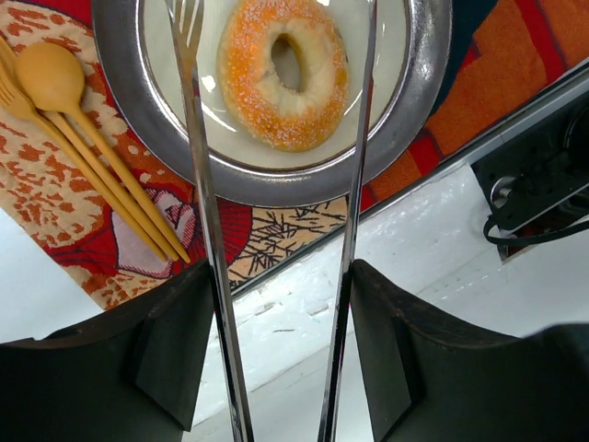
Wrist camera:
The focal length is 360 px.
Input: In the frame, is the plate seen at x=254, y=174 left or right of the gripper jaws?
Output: left
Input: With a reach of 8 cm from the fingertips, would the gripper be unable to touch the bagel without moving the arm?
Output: yes
